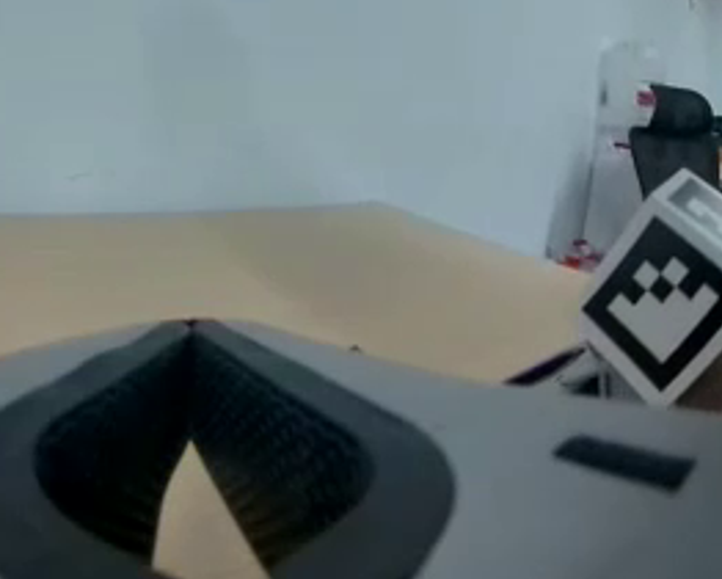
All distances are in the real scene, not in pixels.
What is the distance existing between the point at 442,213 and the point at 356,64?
45.8cm

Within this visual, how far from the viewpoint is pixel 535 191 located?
1360 millimetres

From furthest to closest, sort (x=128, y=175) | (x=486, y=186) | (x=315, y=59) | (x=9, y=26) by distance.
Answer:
(x=486, y=186) → (x=315, y=59) → (x=128, y=175) → (x=9, y=26)

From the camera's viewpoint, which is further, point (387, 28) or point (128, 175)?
point (387, 28)

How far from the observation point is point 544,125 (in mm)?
1270

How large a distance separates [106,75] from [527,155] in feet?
3.85

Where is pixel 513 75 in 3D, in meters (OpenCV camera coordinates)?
(0.450, -0.530, 1.086)

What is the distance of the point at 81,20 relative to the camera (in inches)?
15.32

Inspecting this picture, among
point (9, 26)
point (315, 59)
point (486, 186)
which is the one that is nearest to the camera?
point (9, 26)

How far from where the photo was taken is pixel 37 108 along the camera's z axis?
410 mm

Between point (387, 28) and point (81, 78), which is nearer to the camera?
point (81, 78)

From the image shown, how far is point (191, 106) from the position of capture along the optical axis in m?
0.56

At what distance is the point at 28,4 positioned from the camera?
332 millimetres

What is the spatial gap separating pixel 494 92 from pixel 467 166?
20.9 cm

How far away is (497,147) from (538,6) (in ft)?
1.45

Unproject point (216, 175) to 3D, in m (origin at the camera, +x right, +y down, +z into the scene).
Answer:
(-0.229, -0.179, 0.642)

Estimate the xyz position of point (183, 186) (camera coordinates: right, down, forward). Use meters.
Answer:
(-0.275, -0.154, 0.613)

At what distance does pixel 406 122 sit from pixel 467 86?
0.732 feet

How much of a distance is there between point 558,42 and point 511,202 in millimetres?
514

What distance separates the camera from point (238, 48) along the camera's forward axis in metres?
0.56

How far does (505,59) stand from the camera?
3.414ft

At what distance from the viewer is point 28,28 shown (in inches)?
13.72
